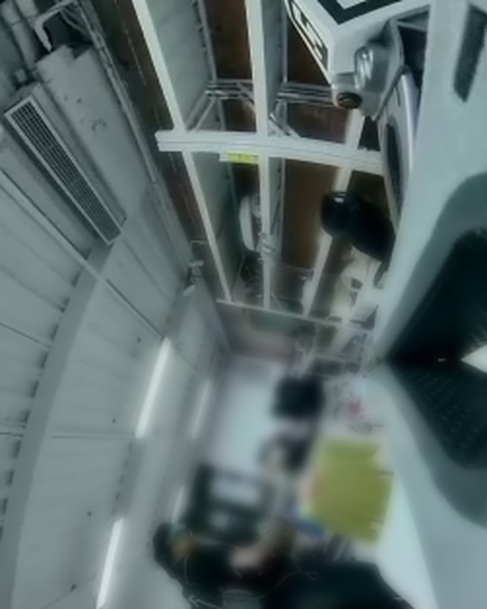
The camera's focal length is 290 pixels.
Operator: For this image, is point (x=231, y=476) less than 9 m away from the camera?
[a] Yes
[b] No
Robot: a
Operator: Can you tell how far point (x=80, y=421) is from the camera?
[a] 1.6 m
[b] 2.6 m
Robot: b
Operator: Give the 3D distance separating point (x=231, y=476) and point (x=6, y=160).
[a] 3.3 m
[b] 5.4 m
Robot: b
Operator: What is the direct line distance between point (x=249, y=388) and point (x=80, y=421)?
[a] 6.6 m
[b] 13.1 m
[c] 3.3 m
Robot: c
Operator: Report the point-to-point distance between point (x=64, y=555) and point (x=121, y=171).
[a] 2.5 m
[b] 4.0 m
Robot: b
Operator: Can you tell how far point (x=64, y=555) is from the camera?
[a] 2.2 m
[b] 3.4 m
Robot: a
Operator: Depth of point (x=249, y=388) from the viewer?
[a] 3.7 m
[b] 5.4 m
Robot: b
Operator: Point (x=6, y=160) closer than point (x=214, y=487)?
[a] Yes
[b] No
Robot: a
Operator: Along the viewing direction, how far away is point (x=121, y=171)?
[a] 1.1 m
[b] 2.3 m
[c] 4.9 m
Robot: b
